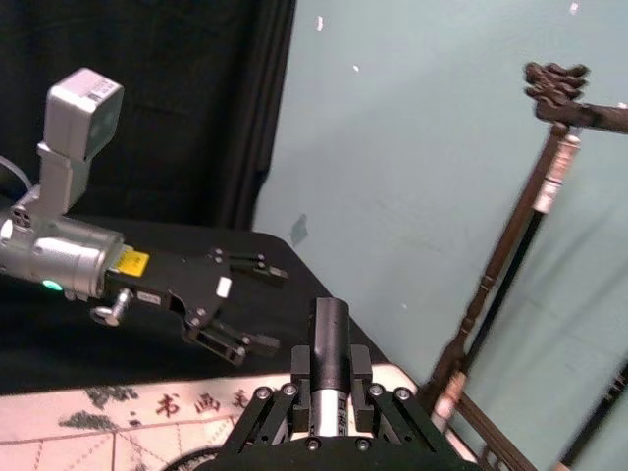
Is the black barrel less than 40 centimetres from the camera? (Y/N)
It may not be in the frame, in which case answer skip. Y
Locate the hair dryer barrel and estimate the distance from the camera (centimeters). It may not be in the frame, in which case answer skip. skip
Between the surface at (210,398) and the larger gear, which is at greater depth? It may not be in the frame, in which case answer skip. skip
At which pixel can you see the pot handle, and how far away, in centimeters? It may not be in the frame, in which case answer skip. skip
